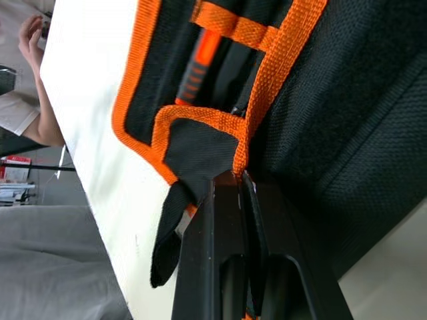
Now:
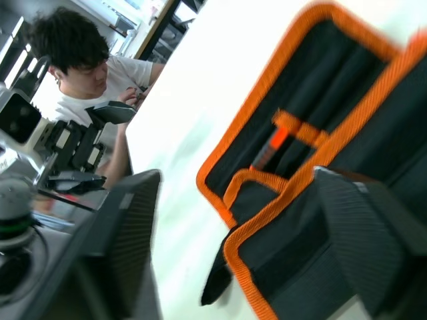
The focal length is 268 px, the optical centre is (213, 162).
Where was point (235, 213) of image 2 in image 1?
[171, 164]
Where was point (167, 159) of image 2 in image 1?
[88, 102]
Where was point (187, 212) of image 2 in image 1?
[122, 166]
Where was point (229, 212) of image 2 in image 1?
[165, 164]
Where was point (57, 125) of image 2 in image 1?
out of view
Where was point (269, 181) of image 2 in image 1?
[205, 117]
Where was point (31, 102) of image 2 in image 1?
out of view
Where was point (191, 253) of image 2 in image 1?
[135, 214]
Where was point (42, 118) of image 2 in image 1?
out of view
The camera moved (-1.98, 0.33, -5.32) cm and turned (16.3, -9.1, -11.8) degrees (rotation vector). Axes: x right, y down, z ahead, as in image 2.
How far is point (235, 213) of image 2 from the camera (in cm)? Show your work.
In image 1: (171, 164)
Lens distortion: small
Without the rotation = (171, 164) rotated by (-16.3, 9.1, 11.8) degrees = (206, 237)
Shift in x = 206 − 235 = -29 px
Pixels from centre = 206 − 213 = -7 px
Depth = (focal length × move right − pixels from centre × move ahead) / shift = (268 × (-1.98) − (-7) × (-5.32)) / (-29) = (-530.64 − 37.24) / (-29) = -567.88 / (-29) = 19.6 cm
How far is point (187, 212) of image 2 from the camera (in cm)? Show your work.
In image 1: (122, 166)
Lens distortion: small
Without the rotation = (122, 166) rotated by (-16.3, 9.1, 11.8) degrees = (158, 228)
Shift in x = 158 − 187 = -29 px
Pixels from centre = 158 − 213 = -55 px
Depth = (focal length × move right − pixels from centre × move ahead) / shift = (268 × (-1.98) − (-55) × (-5.32)) / (-29) = (-530.64 − 292.6) / (-29) = -823.24 / (-29) = 28.4 cm
